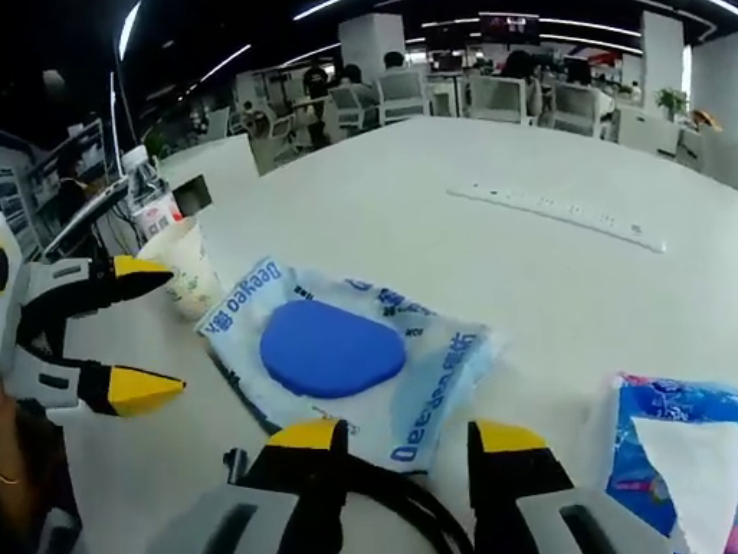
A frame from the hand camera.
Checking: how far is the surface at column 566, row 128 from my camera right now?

80 inches

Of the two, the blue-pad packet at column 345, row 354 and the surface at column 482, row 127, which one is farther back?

The surface at column 482, row 127

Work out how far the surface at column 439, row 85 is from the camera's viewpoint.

103 inches

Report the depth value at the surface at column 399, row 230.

13 inches

